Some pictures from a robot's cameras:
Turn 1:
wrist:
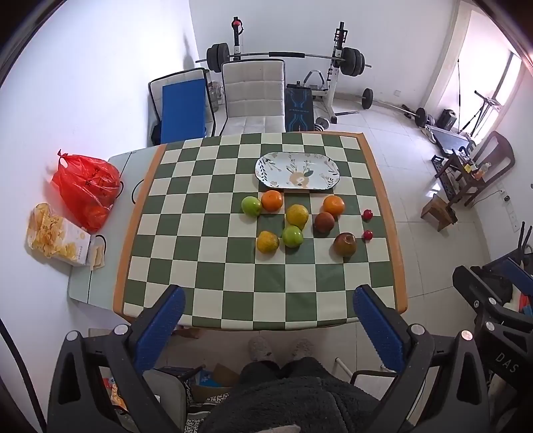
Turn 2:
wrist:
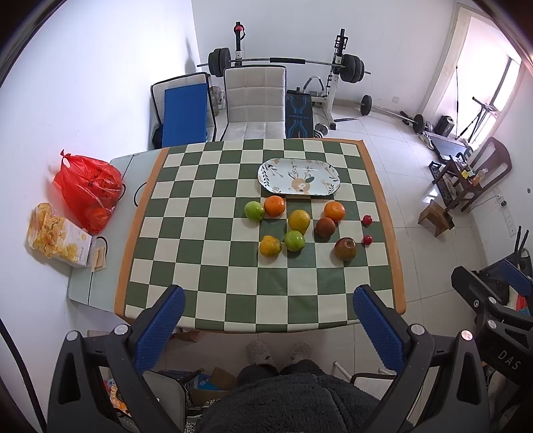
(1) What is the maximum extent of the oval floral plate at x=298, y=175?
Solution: 278 millimetres
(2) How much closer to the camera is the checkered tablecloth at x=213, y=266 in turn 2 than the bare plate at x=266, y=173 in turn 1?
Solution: 109 millimetres
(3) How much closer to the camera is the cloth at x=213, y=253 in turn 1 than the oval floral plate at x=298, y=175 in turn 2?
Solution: 131 millimetres
